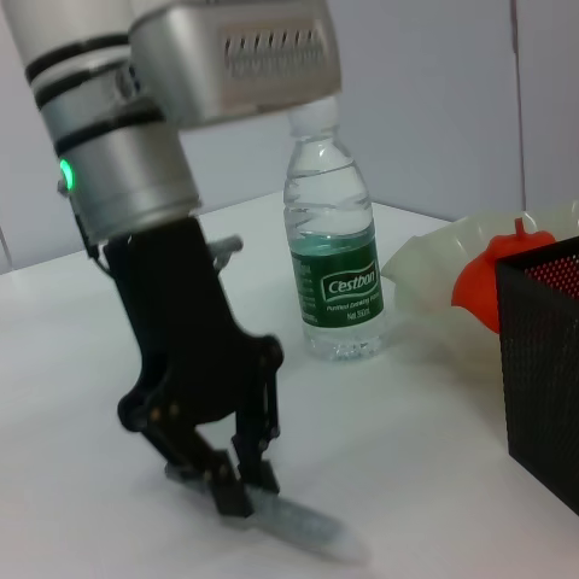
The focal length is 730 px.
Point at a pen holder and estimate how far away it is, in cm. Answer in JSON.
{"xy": [571, 361], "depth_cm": 30.8}
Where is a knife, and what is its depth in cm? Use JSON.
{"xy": [300, 527], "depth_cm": 34.6}
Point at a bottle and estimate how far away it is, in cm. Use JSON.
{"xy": [334, 259], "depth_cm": 48.1}
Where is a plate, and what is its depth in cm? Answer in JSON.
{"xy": [434, 268], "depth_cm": 54.3}
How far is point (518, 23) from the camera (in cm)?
59.3
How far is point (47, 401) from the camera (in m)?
0.548
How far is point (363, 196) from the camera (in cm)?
48.2
